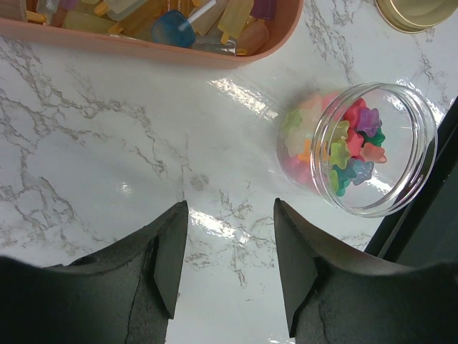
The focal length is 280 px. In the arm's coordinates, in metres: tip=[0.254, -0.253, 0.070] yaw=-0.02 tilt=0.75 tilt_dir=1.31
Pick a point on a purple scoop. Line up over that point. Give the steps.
Purple scoop: pixel (262, 10)
Going straight down, the gripper lands at: (212, 185)
Error right in the image ≈ 0.033 m
Error up in the image ≈ 0.119 m
Image right, in the arm's axes = (cos(yaw), sin(yaw)) = (cos(-0.02), sin(-0.02)) = (1.000, -0.020)
Image up, in the arm's axes = (-sin(yaw), cos(yaw)) = (0.020, 1.000)
Move = error right × image right + error up × image up = 0.033 × (1.000, -0.020) + 0.119 × (0.020, 1.000) = (0.035, 0.118) m
New position = tip + move = (0.254, -0.253) + (0.035, 0.118) = (0.289, -0.135) m
Distance to move = √(0.035² + 0.118²) = 0.123 m
Lined up before moving (within 0.02 m)? 0.123 ≥ 0.02, so no
